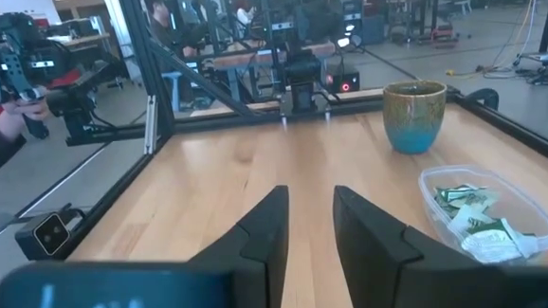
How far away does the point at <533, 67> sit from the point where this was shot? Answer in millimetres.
3577
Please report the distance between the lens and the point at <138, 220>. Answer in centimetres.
47.2
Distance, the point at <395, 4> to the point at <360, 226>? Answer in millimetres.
4951
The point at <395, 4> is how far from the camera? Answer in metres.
4.229
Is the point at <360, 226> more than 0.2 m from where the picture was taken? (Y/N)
N
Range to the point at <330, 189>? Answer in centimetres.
47.5
